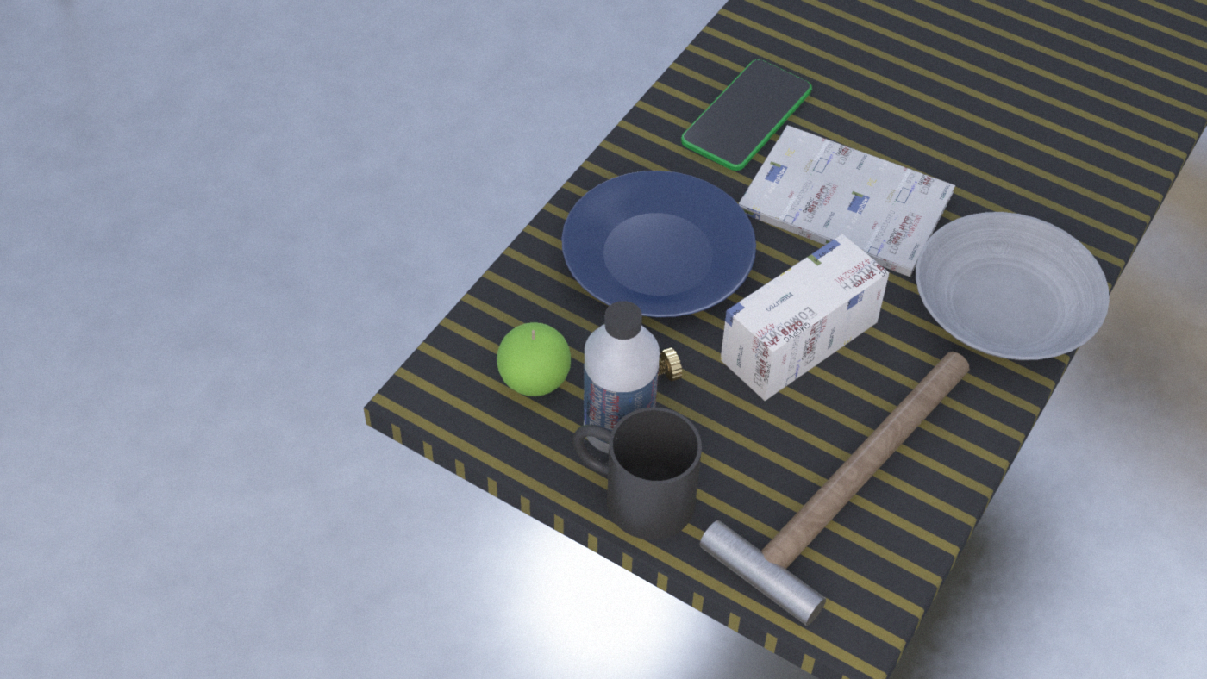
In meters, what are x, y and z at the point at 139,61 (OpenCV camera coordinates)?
(-0.825, -0.494, 2.907)

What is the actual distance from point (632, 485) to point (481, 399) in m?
0.205

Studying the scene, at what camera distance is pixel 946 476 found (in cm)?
141.6

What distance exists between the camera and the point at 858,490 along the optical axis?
54.92 inches

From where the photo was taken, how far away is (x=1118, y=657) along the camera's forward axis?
2223mm

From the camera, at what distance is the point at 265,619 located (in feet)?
7.332

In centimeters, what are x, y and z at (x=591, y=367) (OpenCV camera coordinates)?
(-1.0, 2.3, 134.5)

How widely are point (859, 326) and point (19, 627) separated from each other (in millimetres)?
1320

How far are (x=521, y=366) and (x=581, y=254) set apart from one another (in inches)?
6.76

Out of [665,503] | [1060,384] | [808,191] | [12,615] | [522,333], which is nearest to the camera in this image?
[665,503]

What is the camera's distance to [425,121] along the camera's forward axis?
2.827 metres

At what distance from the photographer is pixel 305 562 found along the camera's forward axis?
2.290 meters

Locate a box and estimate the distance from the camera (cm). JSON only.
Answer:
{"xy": [803, 316], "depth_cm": 142.7}

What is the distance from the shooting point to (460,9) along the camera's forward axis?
9.867 feet

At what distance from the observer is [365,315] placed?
8.406 ft

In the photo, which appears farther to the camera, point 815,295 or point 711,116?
point 711,116

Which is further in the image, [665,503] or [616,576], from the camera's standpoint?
[616,576]

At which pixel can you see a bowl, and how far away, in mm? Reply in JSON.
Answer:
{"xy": [1012, 285], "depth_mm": 1544}

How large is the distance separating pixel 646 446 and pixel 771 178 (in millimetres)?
361
